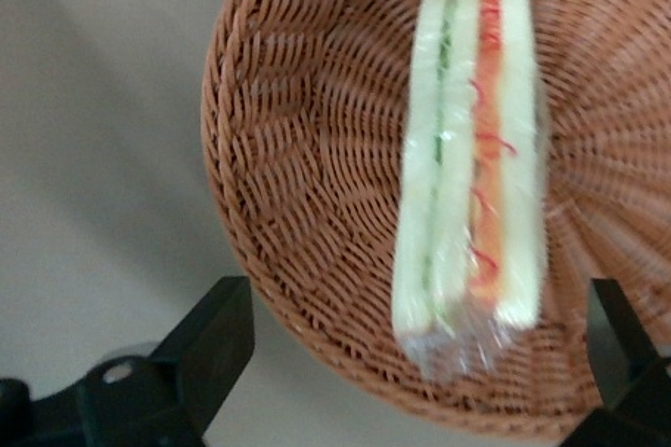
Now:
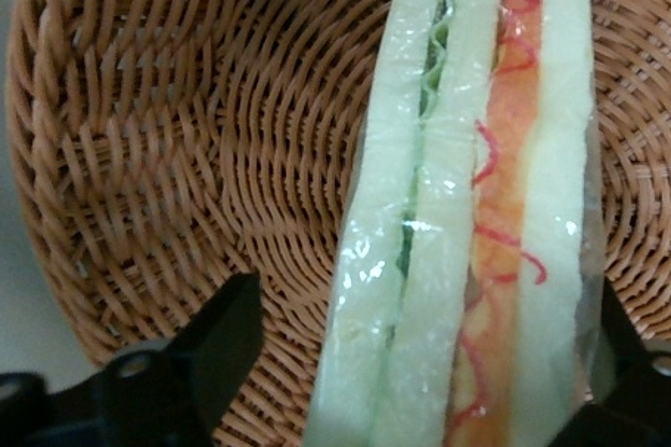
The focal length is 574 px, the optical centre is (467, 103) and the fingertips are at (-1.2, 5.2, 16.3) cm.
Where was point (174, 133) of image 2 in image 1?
[291, 135]
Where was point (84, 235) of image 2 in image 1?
[247, 201]
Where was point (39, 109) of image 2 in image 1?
[221, 119]
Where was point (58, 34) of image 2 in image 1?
[231, 72]
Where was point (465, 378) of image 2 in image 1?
[477, 207]
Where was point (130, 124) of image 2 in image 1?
[267, 129]
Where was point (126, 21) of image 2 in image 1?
[263, 63]
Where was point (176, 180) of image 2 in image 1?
[294, 168]
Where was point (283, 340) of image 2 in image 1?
[375, 278]
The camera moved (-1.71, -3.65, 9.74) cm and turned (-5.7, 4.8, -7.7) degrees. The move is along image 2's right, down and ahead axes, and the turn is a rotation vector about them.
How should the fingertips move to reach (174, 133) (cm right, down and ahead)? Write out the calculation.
In image 1: (291, 135)
Lens distortion: small
Without the rotation = (291, 135) rotated by (5.7, -4.8, 7.7) degrees = (238, 50)
Parallax in y = 50 - 133 = -83 px
Pixels from centre = 50 - 103 = -53 px
Depth = (focal length · move down - pixels from centre · move ahead) / parallax = (574 · (-3.65) - (-53) · 9.74) / (-83) = (-2095.1 - (-516.22)) / (-83) = -1578.88 / (-83) = 19.0 cm
Right of the camera = (x - centre x) · depth / focal length = (174 - 467) · 19.0 / 574 = -9.7 cm
Down from the camera = (y - centre y) · depth / focal length = (133 - 103) · 19.0 / 574 = 1.0 cm
Offset = (right, down, depth) - fingertips = (-9.7, 1.0, 19.0) - (-1.2, 5.2, 16.3) = (-8.5, -4.2, 2.7) cm
Between the fingers? no
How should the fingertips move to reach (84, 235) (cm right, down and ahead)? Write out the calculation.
In image 1: (247, 201)
Lens distortion: small
Without the rotation = (247, 201) rotated by (5.7, -4.8, 7.7) degrees = (185, 111)
Parallax in y = 111 - 235 = -124 px
Pixels from centre = 111 - 103 = 8 px
Depth = (focal length · move down - pixels from centre · move ahead) / parallax = (574 · (-3.65) - 8 · 9.74) / (-124) = (-2095.1 - 77.92) / (-124) = -2173.02 / (-124) = 17.5 cm
Right of the camera = (x - centre x) · depth / focal length = (84 - 467) · 17.5 / 574 = -11.7 cm
Down from the camera = (y - centre y) · depth / focal length = (235 - 103) · 17.5 / 574 = 4.0 cm
Offset = (right, down, depth) - fingertips = (-11.7, 4.0, 17.5) - (-1.2, 5.2, 16.3) = (-10.5, -1.2, 1.2) cm
Between the fingers? no
